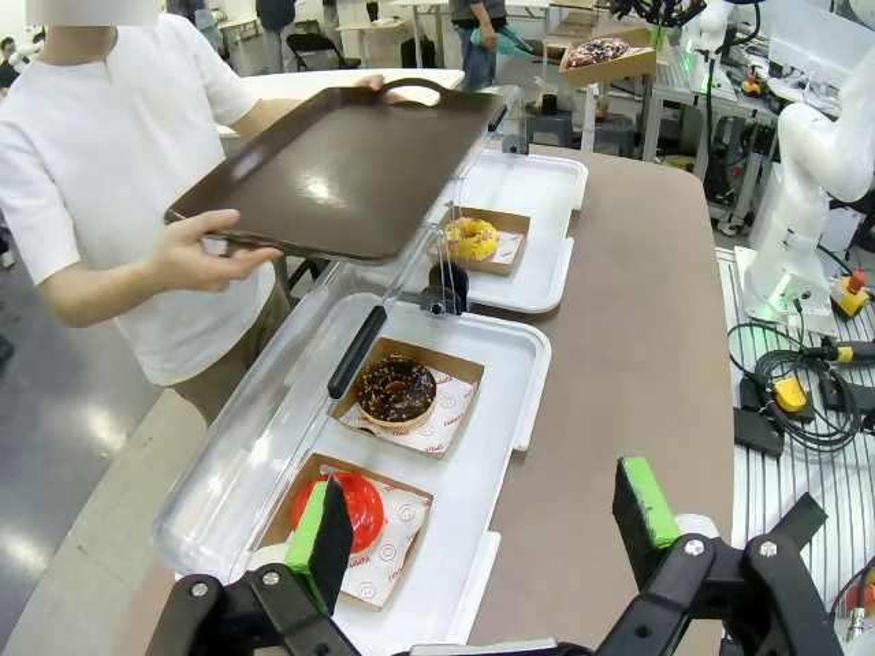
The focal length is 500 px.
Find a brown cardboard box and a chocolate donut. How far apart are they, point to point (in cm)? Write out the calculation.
Brown cardboard box: pixel (633, 64), depth ≈ 55.3 cm
Chocolate donut: pixel (397, 390), depth ≈ 56.2 cm
Gap across the image ≈ 52.1 cm
Depth gap = 56.2 - 55.3 = 0.9 cm
Total distance = sqrt(gap across the image^2 + depth gap^2) = sqrt(52.1^2 + 0.9^2) = 52.1 cm
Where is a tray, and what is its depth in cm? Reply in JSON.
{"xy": [342, 178], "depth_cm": 53.0}
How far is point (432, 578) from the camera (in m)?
0.436
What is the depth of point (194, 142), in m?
0.586
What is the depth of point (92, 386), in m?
1.797
